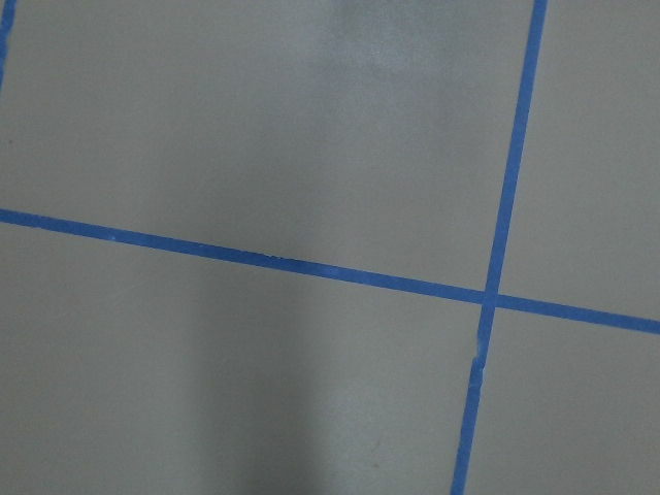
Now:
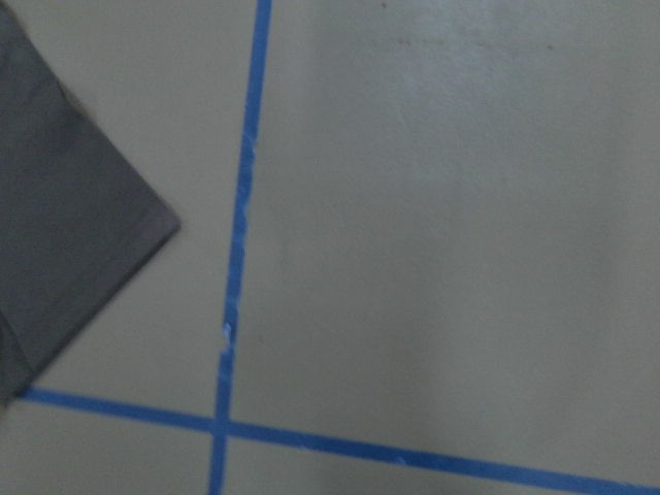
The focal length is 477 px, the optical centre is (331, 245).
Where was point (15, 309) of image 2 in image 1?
out of view
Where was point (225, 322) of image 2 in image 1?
out of view
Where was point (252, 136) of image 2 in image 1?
out of view
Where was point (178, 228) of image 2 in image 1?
out of view
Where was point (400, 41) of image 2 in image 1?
out of view
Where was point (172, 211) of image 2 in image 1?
out of view
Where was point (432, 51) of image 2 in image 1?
out of view
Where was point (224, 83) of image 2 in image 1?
out of view
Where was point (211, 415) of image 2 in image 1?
out of view
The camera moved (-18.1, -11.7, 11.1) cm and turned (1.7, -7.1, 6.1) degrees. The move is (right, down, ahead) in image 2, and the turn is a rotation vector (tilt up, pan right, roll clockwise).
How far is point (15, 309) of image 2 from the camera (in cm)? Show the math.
In image 1: out of view, so can't triangulate
Depth: about 31.6 cm
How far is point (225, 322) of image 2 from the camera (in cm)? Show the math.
In image 1: out of view, so can't triangulate
Depth: about 29.4 cm
